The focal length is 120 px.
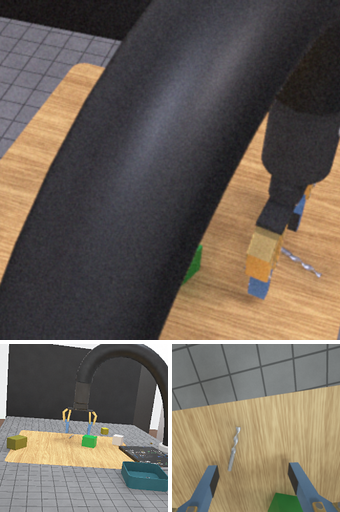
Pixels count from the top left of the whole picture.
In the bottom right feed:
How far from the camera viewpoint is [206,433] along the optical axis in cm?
13.5

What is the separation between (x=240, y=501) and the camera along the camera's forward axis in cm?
17.9

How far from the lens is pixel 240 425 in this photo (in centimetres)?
13.2

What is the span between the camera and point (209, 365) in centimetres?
10.9

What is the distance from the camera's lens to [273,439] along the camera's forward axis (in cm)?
14.0

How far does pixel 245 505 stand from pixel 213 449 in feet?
0.349

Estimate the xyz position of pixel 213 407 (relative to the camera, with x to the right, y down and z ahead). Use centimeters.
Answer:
(-4.4, -2.1, 12.4)

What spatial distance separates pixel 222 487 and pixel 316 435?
13.9 cm

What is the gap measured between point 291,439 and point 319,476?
70mm

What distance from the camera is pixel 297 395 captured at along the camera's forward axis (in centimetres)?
12.2

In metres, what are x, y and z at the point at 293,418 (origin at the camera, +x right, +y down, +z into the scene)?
(0.040, -0.010, 0.131)

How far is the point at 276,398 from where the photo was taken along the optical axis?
0.123 meters

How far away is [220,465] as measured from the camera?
15.2 centimetres

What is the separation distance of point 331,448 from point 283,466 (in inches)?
2.39

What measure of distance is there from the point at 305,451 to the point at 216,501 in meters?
0.146

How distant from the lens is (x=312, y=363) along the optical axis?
0.112 meters

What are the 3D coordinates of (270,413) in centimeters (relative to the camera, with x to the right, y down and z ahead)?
(1.6, -1.6, 12.8)

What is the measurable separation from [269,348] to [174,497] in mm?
226
